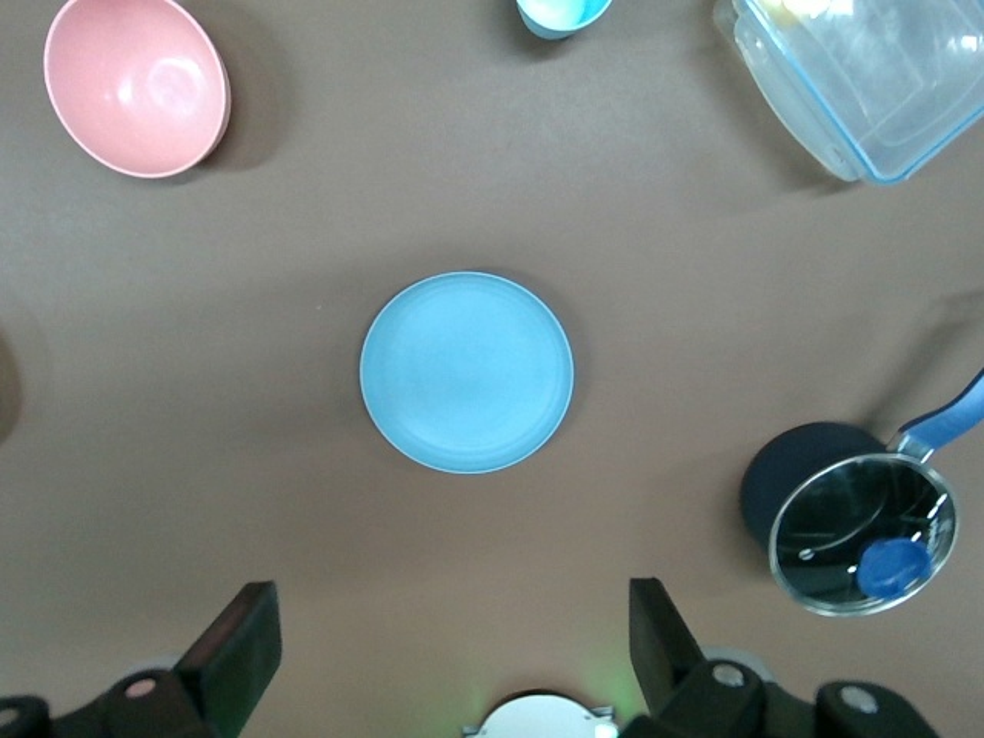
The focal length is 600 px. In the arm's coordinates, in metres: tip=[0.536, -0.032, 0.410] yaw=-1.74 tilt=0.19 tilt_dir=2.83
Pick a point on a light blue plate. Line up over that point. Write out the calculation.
Light blue plate: at (466, 372)
Where the gripper would land: (491, 302)
Offset right in the image: about -0.024 m
Offset up in the image: about -0.068 m
Image right, in the arm's axes = (cos(yaw), sin(yaw)) = (cos(-1.74), sin(-1.74)) = (-0.168, -0.986)
Image up, in the arm's axes = (-sin(yaw), cos(yaw)) = (0.986, -0.168)
Move = offset right * image right + offset up * image up = -0.024 * (-0.168, -0.986) + (-0.068) * (0.986, -0.168) = (-0.063, 0.035) m
Target = tip + move = (0.536, -0.032) + (-0.063, 0.035) = (0.473, 0.003) m
Length of the move = sqrt((-0.063)^2 + 0.035^2) = 0.072 m
Lined up to begin with (within 0.02 m)? 0.072 >= 0.02, so no
